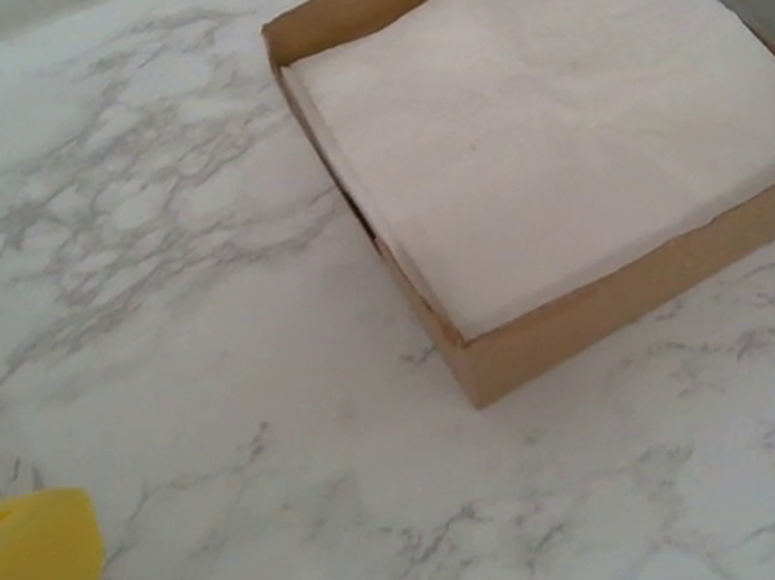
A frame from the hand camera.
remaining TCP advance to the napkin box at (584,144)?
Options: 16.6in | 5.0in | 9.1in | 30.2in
9.1in
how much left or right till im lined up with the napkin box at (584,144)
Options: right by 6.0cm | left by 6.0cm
right by 6.0cm
